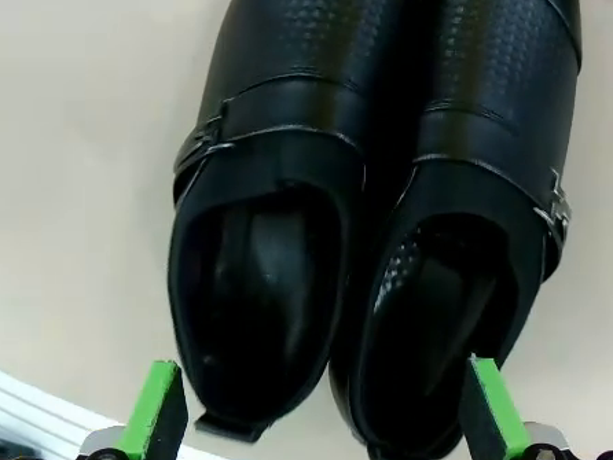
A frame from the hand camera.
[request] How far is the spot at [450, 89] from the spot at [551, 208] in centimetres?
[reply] About 5.6 cm.
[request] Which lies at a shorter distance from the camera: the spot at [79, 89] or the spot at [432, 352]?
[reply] The spot at [432, 352] is nearer.
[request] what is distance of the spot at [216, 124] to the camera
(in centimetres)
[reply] Depth: 17.6 cm.
